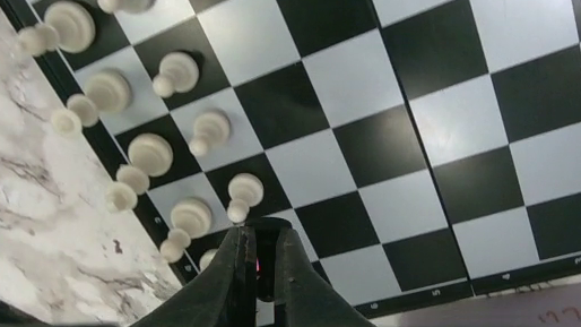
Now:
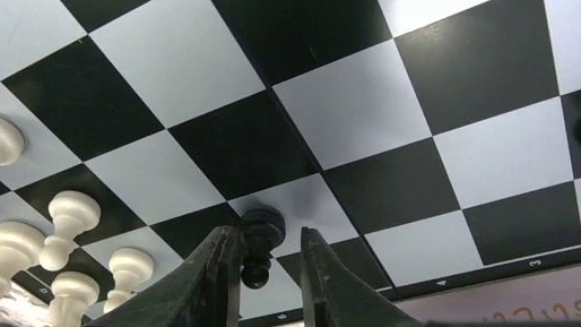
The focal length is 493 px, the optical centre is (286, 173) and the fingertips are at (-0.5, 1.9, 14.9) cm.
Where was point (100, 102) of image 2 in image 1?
[292, 106]
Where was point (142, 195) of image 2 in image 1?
[299, 180]
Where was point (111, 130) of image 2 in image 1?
[292, 127]
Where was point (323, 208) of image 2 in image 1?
[426, 199]
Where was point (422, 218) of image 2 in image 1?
[495, 212]
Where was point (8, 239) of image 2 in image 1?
[191, 209]
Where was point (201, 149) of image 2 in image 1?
[350, 146]
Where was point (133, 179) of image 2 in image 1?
[296, 167]
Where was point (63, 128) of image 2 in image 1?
[260, 123]
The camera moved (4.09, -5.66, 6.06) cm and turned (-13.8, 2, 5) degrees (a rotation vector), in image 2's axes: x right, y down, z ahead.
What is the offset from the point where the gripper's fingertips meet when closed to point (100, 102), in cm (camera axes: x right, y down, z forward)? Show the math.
In image 1: (292, 106)
Lens distortion: small
Corrected for the turn = (292, 106) rotated by (13.8, -2, -5) degrees = (263, -21)
Shift in x = 263 − 100 = 163 px
Pixels from centre = 263 − 286 = -23 px
Depth = (focal length × move right − pixels from centre × move ahead) ÷ shift = (493 × 4.09 − (-23) × 6.06) ÷ 163 = (2016.37 − (-139.38)) ÷ 163 = 2155.75 ÷ 163 = 13.2 cm
Right of the camera = (x − centre x) × depth ÷ focal length = (100 − 286) × 13.2 ÷ 493 = -5.0 cm
Down from the camera = (y − centre y) × depth ÷ focal length = (102 − 173) × 13.2 ÷ 493 = -1.9 cm
Offset = (right, down, depth) − fingertips = (-5.0, -1.9, 13.2) − (-0.5, 1.9, 14.9) = (-4.5, -3.8, -1.7) cm
Would closing now pinch that exact spot? no
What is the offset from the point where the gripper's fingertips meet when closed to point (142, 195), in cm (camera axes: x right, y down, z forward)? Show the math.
In image 1: (299, 180)
Lens distortion: small
Corrected for the turn = (299, 180) rotated by (13.8, -2, -5) degrees = (277, 59)
Shift in y = 59 − 195 = -136 px
Pixels from centre = 59 − 173 = -114 px
Depth = (focal length × move down − pixels from centre × move ahead) ÷ shift = (493 × (-5.66) − (-114) × 6.06) ÷ (-136) = (-2790.38 − (-690.84)) ÷ (-136) = -2099.54 ÷ (-136) = 15.4 cm
Right of the camera = (x − centre x) × depth ÷ focal length = (142 − 286) × 15.4 ÷ 493 = -4.5 cm
Down from the camera = (y − centre y) × depth ÷ focal length = (195 − 173) × 15.4 ÷ 493 = 0.7 cm
Offset = (right, down, depth) − fingertips = (-4.5, 0.7, 15.4) − (-0.5, 1.9, 14.9) = (-4.0, -1.2, 0.5) cm
Would closing now pinch that exact spot? maybe
